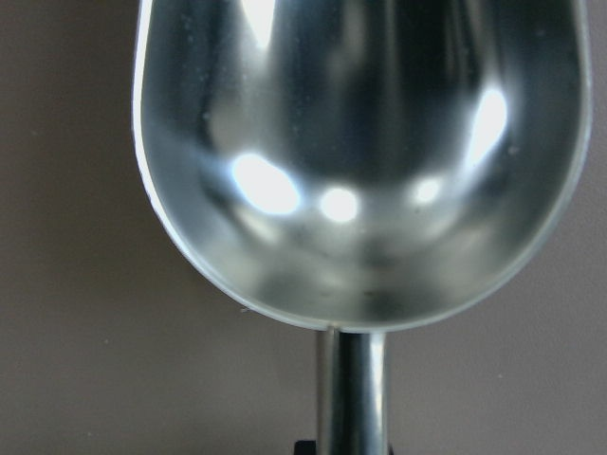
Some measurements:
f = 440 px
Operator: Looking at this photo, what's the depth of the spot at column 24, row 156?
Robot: 6.0 inches
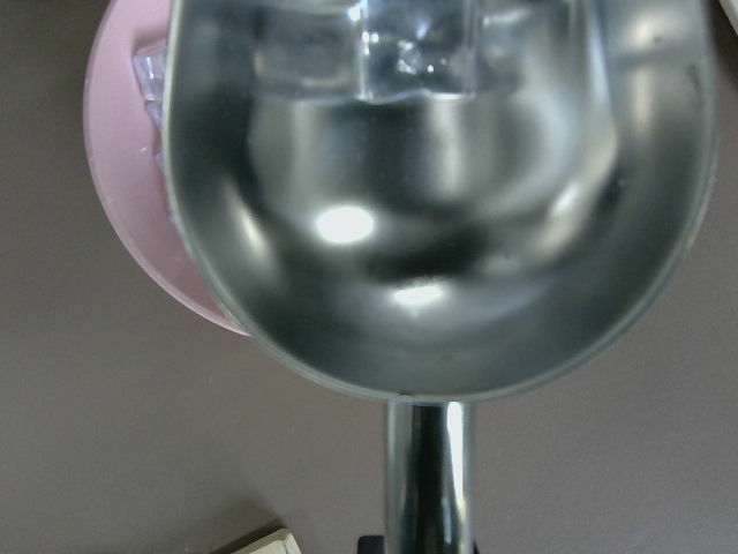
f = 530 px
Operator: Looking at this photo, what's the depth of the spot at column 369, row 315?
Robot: 4.4 inches
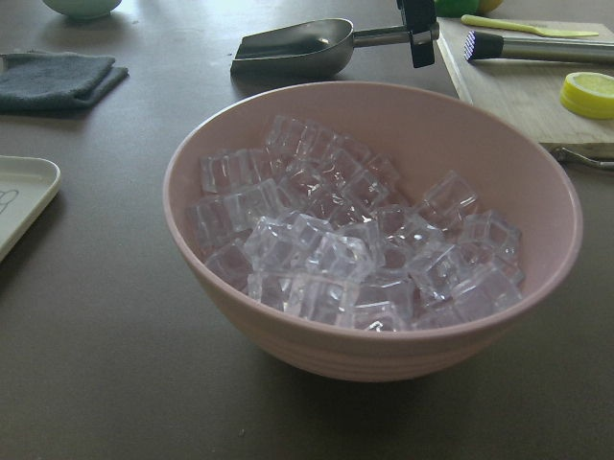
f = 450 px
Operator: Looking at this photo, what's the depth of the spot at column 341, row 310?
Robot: 6.9 inches
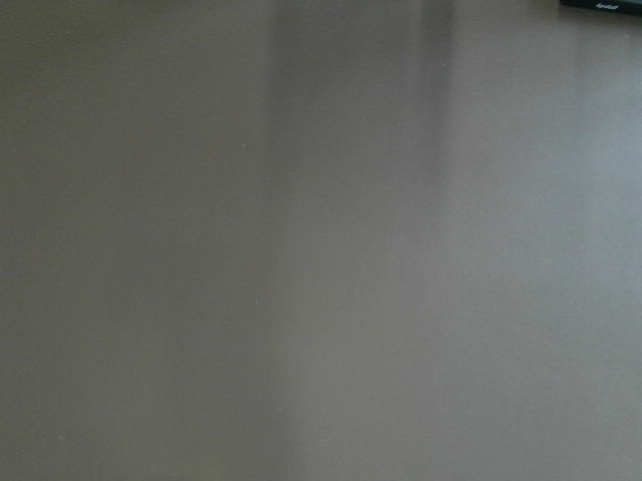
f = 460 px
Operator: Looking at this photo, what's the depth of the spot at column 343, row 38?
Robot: 14.5 inches
